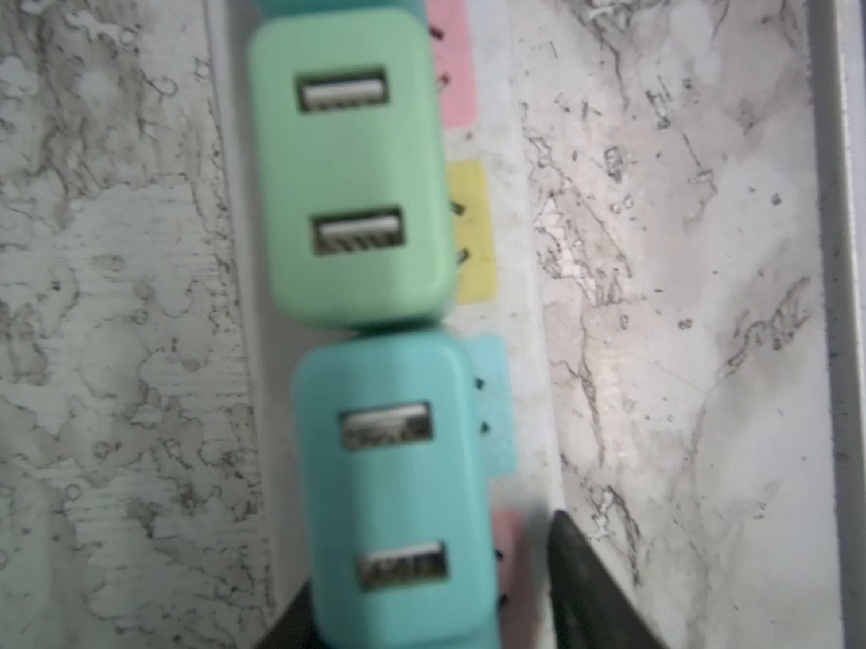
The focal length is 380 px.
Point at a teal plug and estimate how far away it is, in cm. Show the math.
Location: (403, 559)
Endpoints: (305, 504), (485, 486)
Size in pixels = √((485 - 305)² + (504 - 486)²) = 181 px
Physical size ≈ 2.5 cm
Distance from the camera = focal length × physical size / size in pixels = 380 × 2.5 / 181 = 5.2 cm
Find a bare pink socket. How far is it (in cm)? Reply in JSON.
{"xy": [449, 23], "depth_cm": 9.9}
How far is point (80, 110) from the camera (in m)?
0.13
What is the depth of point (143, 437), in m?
0.13
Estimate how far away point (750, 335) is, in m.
0.13
